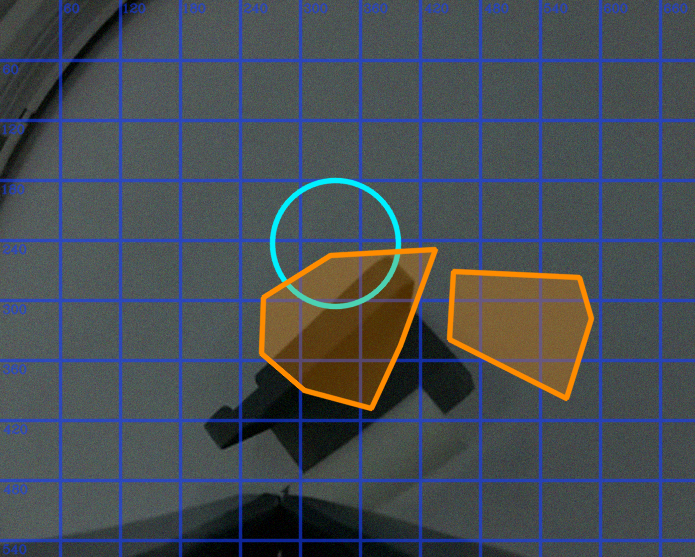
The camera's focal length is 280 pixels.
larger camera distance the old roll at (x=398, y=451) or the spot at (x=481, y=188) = the spot at (x=481, y=188)
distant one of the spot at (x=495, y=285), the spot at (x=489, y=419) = the spot at (x=495, y=285)
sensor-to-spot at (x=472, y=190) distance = 29.0 centimeters
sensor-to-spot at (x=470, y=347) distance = 24.7 centimeters
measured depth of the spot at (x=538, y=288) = 25.1 centimeters
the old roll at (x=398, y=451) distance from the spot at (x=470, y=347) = 13.0 centimeters
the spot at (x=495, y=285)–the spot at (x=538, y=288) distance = 4.1 centimeters
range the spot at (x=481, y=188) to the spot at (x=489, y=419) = 21.6 centimeters
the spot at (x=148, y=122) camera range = 46.5 centimeters
